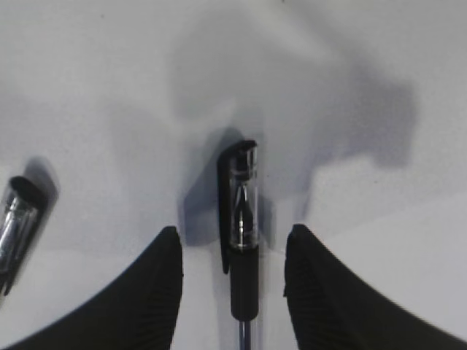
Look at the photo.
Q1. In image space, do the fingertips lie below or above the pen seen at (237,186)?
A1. below

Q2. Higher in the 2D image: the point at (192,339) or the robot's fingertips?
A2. the robot's fingertips

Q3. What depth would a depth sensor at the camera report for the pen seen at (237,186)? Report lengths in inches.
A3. 4.5 in

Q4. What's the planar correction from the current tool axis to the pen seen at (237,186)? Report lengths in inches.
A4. 0.1 in to the right / 0.7 in up

